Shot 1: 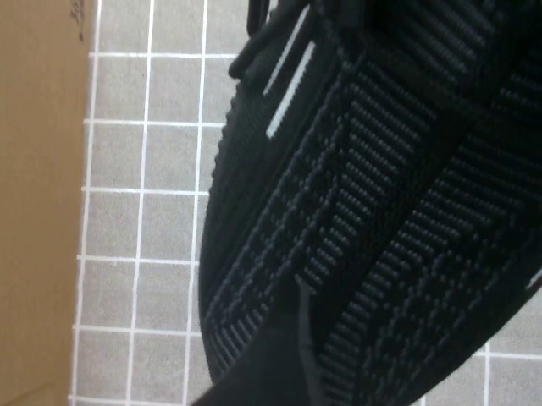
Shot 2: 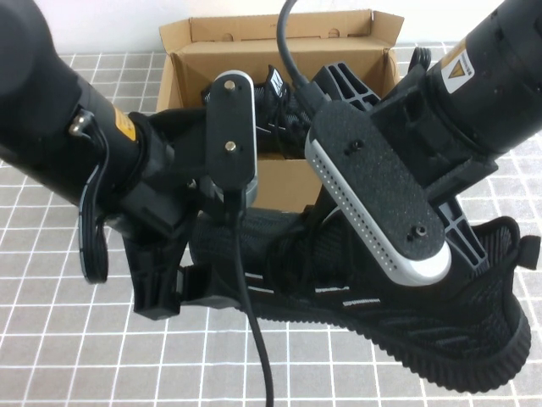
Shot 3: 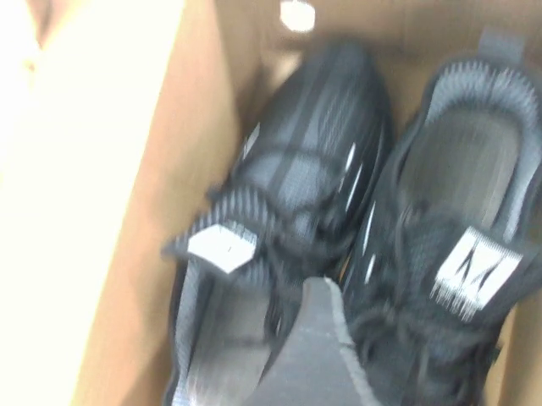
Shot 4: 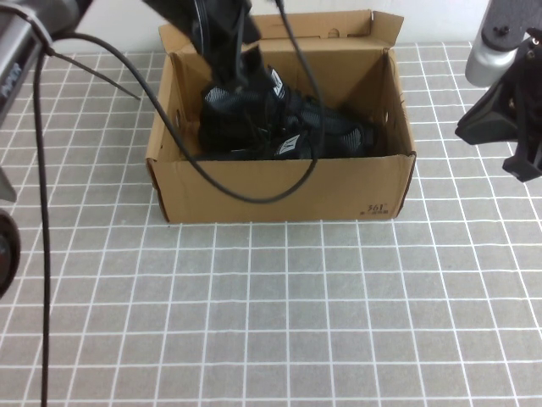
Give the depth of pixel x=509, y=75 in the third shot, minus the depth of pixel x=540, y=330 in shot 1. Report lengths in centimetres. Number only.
-7.5
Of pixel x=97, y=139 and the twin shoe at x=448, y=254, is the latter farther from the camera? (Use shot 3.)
No.
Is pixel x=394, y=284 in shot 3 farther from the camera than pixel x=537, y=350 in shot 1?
No.
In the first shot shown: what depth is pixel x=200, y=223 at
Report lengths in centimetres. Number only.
35.2
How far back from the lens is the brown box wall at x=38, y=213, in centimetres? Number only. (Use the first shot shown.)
30.4
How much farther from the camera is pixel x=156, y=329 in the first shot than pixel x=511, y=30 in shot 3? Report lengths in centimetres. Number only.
5.3
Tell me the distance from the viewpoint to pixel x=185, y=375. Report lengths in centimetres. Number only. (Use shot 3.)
31.3
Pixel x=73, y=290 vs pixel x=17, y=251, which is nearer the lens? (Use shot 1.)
pixel x=17, y=251
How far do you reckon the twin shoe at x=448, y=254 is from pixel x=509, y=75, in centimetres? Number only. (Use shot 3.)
9.1
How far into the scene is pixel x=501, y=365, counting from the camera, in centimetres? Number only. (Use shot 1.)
32.6
